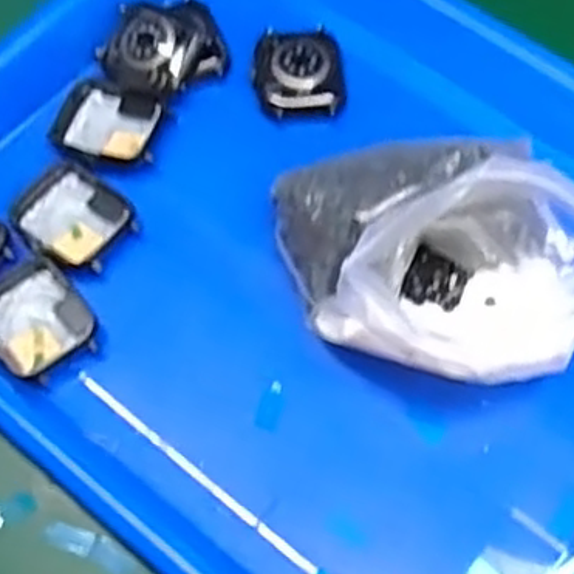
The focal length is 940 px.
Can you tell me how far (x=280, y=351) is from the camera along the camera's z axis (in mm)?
357

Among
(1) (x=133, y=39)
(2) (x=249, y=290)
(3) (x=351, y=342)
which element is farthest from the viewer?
(1) (x=133, y=39)

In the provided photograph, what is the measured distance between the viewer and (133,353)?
14.18 inches

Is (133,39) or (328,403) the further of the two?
(133,39)

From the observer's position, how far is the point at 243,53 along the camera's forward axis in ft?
1.376

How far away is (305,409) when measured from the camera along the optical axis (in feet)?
1.138

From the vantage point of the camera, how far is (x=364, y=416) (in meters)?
0.344

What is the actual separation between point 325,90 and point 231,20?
0.192 feet

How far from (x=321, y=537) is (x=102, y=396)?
98 mm

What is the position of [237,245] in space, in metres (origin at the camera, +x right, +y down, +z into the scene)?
(-0.020, -0.016, 0.379)

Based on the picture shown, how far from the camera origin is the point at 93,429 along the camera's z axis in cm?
34.6

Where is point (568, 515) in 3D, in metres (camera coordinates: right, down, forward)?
(0.099, 0.081, 0.323)

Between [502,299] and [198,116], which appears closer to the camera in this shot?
[502,299]

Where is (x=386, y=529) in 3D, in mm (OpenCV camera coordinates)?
(35, 86, 324)

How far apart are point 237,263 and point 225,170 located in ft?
0.139

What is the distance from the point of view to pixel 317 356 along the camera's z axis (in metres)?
0.355

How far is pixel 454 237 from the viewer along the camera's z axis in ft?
1.154

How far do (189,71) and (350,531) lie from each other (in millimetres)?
204

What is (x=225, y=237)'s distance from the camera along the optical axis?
380 millimetres

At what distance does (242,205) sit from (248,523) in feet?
0.426

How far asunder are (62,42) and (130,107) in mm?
39

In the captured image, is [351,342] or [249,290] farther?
[249,290]

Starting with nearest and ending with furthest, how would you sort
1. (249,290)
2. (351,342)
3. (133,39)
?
(351,342)
(249,290)
(133,39)
